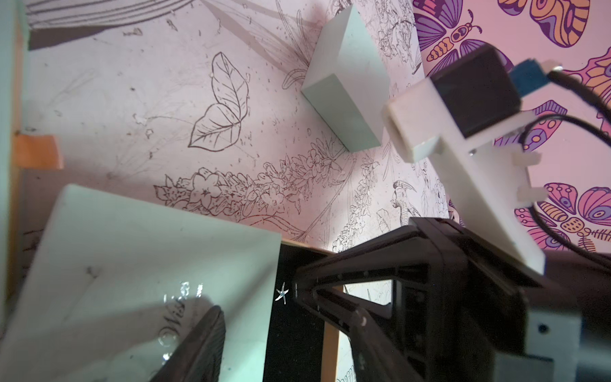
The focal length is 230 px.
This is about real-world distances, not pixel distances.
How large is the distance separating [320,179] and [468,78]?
0.132 m

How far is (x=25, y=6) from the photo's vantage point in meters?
0.081

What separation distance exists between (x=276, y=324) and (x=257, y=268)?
0.153ft

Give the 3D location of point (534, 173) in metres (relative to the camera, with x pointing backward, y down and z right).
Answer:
(-0.537, -0.035, 0.496)

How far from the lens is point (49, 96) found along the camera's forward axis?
8.4 centimetres

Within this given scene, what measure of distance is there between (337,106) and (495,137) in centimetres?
12.8

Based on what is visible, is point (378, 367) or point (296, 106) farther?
point (296, 106)

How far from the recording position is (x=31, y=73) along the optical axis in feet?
0.265

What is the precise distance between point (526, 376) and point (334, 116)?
0.193 metres

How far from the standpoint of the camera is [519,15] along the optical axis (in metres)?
0.477

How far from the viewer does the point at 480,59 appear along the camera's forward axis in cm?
10.1

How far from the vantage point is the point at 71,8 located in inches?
3.60

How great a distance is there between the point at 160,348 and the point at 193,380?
0.023 metres

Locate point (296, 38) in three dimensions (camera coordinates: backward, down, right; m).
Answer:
(-0.208, -0.130, -0.009)

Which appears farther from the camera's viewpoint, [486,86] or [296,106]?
[296,106]

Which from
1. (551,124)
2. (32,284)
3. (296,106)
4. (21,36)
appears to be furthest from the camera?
(551,124)

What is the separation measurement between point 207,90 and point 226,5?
64 mm

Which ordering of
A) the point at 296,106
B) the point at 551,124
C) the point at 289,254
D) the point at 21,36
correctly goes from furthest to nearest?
the point at 551,124
the point at 296,106
the point at 289,254
the point at 21,36

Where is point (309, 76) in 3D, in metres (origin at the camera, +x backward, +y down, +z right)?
(-0.209, -0.098, 0.002)

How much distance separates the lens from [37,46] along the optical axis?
0.083 m

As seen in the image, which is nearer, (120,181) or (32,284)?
(32,284)

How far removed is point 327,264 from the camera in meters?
0.138

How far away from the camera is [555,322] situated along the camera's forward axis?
2.97 inches
